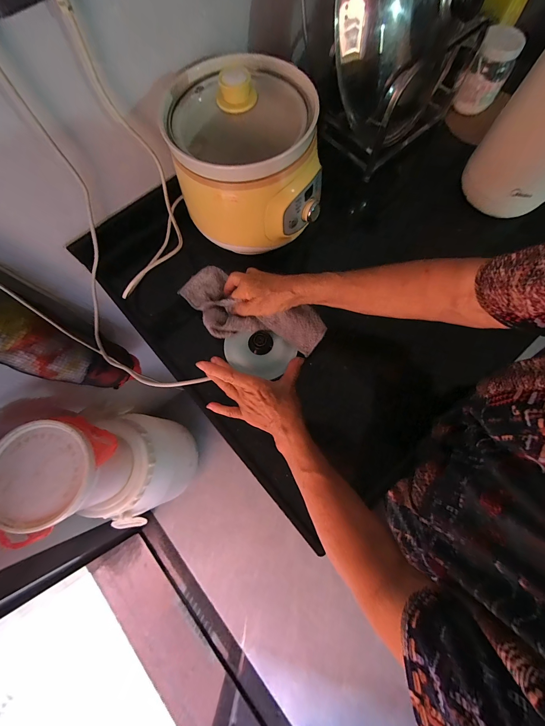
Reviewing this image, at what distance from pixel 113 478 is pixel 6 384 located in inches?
12.28

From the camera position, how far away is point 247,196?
1.165ft

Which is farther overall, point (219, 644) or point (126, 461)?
point (219, 644)

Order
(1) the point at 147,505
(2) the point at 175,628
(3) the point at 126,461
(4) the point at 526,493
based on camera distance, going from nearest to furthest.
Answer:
1. (4) the point at 526,493
2. (3) the point at 126,461
3. (1) the point at 147,505
4. (2) the point at 175,628

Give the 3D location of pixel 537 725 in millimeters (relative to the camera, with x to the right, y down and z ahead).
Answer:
(132, 181, 142)

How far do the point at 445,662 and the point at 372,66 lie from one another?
2.208 ft

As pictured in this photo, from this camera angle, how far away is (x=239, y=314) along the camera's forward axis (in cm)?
41.5

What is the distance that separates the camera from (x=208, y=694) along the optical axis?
0.955 metres

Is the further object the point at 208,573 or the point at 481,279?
the point at 208,573

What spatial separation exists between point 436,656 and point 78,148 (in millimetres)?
632

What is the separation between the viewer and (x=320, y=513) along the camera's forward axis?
1.008ft

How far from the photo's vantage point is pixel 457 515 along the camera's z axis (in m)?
0.242

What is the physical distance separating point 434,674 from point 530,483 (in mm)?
144

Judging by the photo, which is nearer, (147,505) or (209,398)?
(209,398)

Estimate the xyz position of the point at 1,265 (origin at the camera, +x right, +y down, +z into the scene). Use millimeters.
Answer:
(-388, -140, 408)

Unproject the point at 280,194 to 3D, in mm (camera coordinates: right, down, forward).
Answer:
(11, -218, 367)

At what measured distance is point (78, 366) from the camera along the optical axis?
522 mm

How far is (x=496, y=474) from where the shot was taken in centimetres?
23.0

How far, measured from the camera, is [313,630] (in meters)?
1.012

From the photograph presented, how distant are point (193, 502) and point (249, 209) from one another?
3.776 ft

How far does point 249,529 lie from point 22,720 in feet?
3.553

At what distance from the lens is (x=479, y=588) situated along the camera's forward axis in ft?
0.670

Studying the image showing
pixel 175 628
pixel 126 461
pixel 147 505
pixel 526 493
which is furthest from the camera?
pixel 175 628
